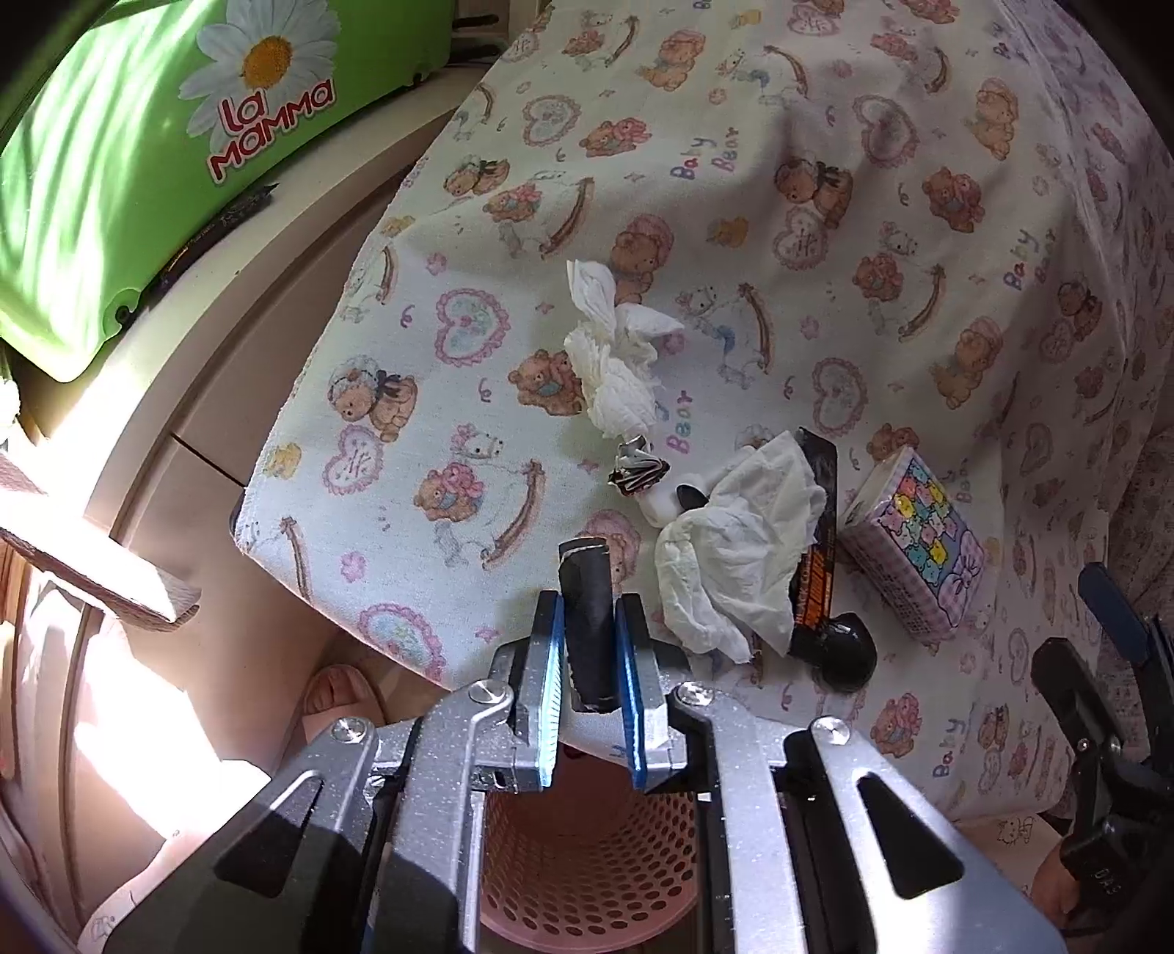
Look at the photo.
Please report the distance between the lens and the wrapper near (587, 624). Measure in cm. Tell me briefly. The wrapper near (587, 624) lies at roughly 11.8 centimetres from the camera.
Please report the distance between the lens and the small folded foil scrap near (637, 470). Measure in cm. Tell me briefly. The small folded foil scrap near (637, 470) lies at roughly 15.4 centimetres from the camera.
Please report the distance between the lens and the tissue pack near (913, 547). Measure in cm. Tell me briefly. The tissue pack near (913, 547) lies at roughly 14.2 centimetres from the camera.
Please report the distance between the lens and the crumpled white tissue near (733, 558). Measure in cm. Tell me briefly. The crumpled white tissue near (733, 558) lies at roughly 13.9 centimetres from the camera.
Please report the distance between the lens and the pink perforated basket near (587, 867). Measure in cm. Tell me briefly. The pink perforated basket near (587, 867) lies at roughly 38.8 centimetres from the camera.
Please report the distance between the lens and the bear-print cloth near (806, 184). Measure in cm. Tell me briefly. The bear-print cloth near (806, 184) lies at roughly 14.1 centimetres from the camera.
